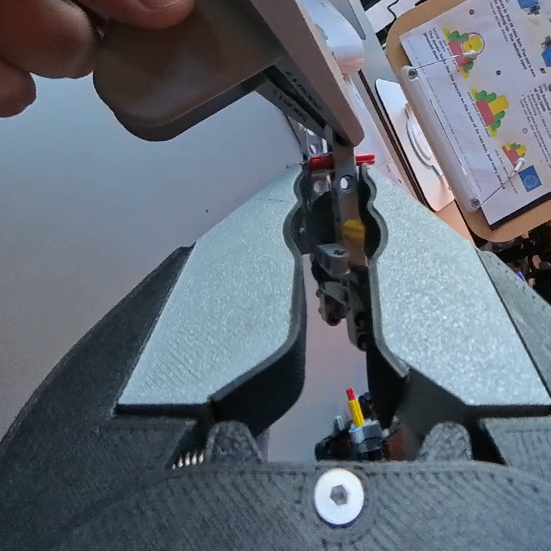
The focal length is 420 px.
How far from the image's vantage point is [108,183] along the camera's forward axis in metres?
0.235

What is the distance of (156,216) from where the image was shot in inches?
9.91

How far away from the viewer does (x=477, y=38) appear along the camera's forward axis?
1.570ft

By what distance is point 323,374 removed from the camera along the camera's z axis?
12.55 inches

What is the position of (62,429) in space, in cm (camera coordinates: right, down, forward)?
(-2.9, 2.1, 7.0)

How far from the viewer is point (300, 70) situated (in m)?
0.115

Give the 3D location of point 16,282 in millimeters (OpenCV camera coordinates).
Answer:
(-105, -1, 195)

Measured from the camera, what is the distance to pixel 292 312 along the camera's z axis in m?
0.082

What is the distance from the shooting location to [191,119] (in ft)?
0.466

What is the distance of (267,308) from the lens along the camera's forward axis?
3.27 inches

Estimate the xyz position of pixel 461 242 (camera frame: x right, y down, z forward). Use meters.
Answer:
(0.044, -0.008, 0.092)

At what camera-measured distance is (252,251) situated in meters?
0.096
